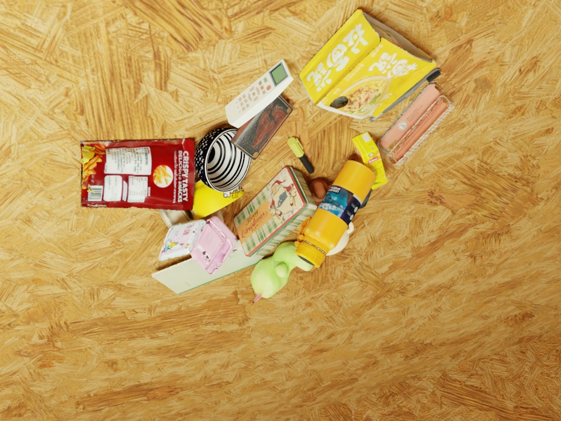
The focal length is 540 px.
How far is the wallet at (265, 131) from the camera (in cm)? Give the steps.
Opposite edges: (283, 97), (242, 151)
Actual span across the view ≈ 12.4 cm
Span in the image = sqrt((283 - 242)^2 + (151 - 97)^2) = 68 px
Depth = focal length * actual span / span in the image = 540 * 12.4 / 68 = 98.5 cm
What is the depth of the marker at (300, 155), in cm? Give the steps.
Opposite edges: (289, 137), (313, 172)
Actual span across the view ≈ 9.0 cm
Span in the image = sqrt((313 - 289)^2 + (172 - 137)^2) = 42 px
Depth = focal length * actual span / span in the image = 540 * 9.0 / 42 = 115.7 cm
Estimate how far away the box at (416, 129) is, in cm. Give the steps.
Opposite edges: (445, 94), (388, 157)
Actual span across the view ≈ 17.7 cm
Span in the image = sqrt((445 - 388)^2 + (157 - 94)^2) = 85 px
Depth = focal length * actual span / span in the image = 540 * 17.7 / 85 = 112.4 cm
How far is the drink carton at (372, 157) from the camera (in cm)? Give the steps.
Opposite edges: (360, 133), (382, 185)
Actual span across the view ≈ 12.3 cm
Span in the image = sqrt((382 - 360)^2 + (185 - 133)^2) = 56 px
Depth = focal length * actual span / span in the image = 540 * 12.3 / 56 = 118.6 cm
